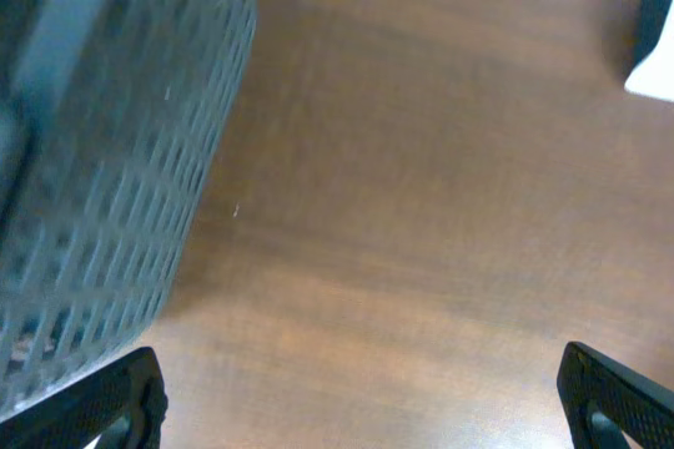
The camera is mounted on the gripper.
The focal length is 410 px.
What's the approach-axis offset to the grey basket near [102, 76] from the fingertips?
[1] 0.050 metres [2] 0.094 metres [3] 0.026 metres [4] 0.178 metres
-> [2] 0.094 metres
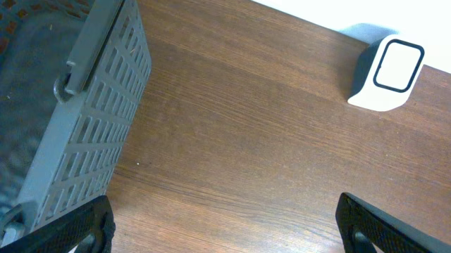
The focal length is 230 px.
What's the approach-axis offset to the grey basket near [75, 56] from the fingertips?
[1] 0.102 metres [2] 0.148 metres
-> [1] 0.102 metres
